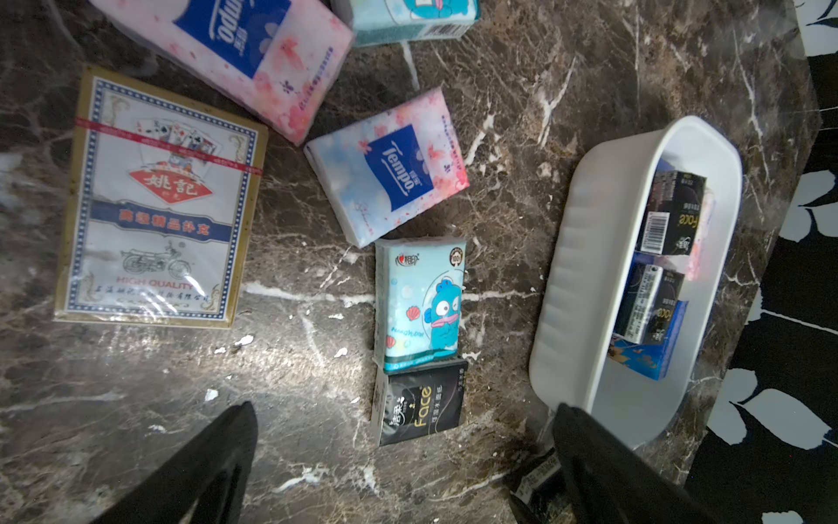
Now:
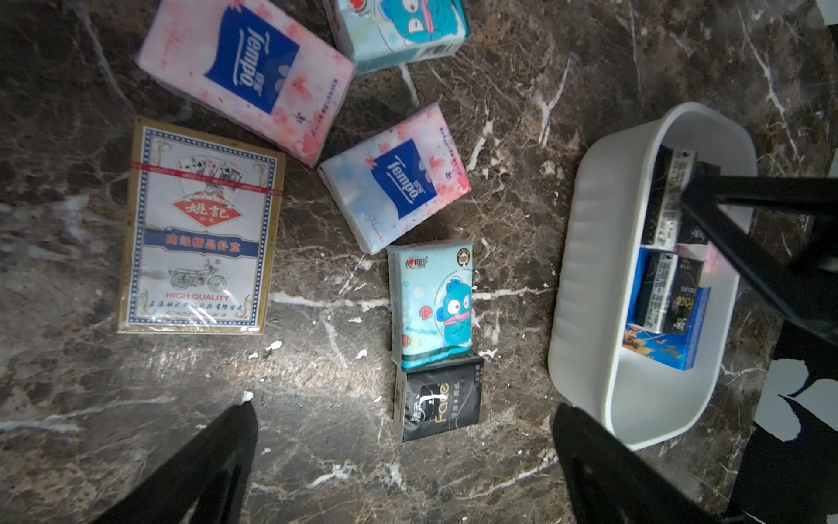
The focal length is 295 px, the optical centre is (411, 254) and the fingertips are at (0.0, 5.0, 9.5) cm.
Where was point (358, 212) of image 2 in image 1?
[348, 200]
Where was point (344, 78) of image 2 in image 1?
[341, 48]
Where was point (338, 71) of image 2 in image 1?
[334, 38]
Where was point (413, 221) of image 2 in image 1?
[407, 214]
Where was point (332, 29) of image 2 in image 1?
out of view
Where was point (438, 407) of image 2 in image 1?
[419, 411]
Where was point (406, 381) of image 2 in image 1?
[387, 384]
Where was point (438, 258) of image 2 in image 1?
[430, 256]
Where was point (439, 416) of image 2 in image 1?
[419, 420]
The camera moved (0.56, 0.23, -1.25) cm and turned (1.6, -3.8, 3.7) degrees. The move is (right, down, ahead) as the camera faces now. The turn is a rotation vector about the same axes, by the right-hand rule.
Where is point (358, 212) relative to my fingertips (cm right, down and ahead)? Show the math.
Same point in image 1: (348, 200)
Lens distortion: small
With the camera's turn undone = (348, 200) rotated by (-1.6, 3.8, -3.7) degrees = (365, 213)
Disparity in x = 365 - 358 = 7 px, too small to triangulate
Depth by eye ≈ 15.4 cm
Right of the camera = (x - centre x) × depth / focal length = (358 - 411) × 15.4 / 295 = -2.8 cm
Down from the camera = (y - centre y) × depth / focal length = (212 - 254) × 15.4 / 295 = -2.2 cm
From the fingertips = (right, down, depth) - fingertips = (-2.8, -2.2, 15.4) - (0.0, 5.0, 9.5) = (-2.8, -7.2, 5.9) cm
Between the fingers? no
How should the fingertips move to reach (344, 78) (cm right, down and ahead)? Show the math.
Same point in image 1: (341, 48)
Lens distortion: small
With the camera's turn undone = (341, 48) rotated by (-1.6, 3.8, -3.7) degrees = (350, 67)
Disparity in y = 67 - 78 = -11 px
Pixels from centre = 67 - 254 = -187 px
Depth = (focal length × move down - pixels from centre × move ahead) / disparity = (295 × 0.23 - (-187) × (-1.25)) / (-11) = (67.85 - 233.75) / (-11) = -165.9 / (-11) = 15.1 cm
Right of the camera ≈ -3.4 cm
Down from the camera ≈ -8.4 cm
From the fingertips = (right, down, depth) - fingertips = (-3.4, -8.4, 15.1) - (0.0, 5.0, 9.5) = (-3.4, -13.4, 5.6) cm
Between the fingers? no
